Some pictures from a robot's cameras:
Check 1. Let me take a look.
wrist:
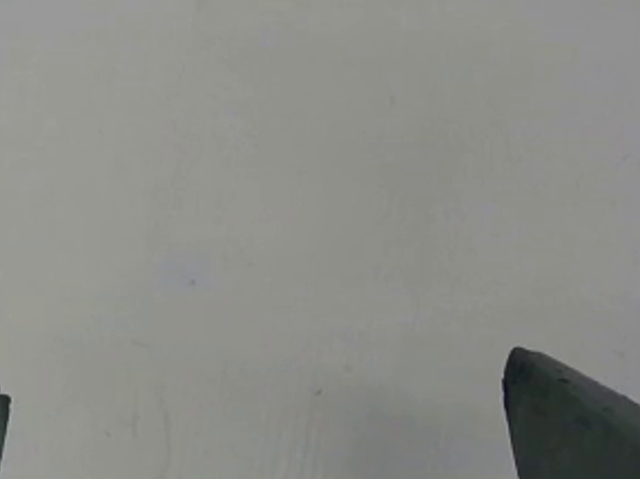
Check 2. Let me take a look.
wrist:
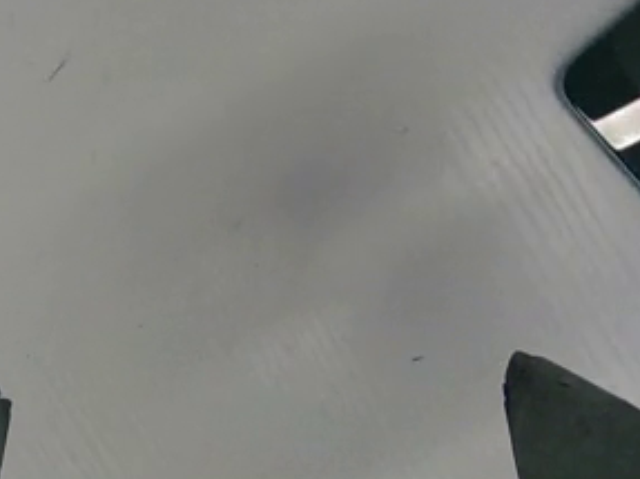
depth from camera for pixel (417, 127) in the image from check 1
Approximately 403 millimeters

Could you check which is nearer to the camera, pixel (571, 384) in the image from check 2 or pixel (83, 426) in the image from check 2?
Pixel (571, 384) in the image from check 2

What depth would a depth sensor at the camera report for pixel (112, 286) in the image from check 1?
Approximately 406 millimeters

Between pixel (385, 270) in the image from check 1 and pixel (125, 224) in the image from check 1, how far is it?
Approximately 125 millimeters

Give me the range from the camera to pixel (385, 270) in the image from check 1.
Approximately 390 millimeters

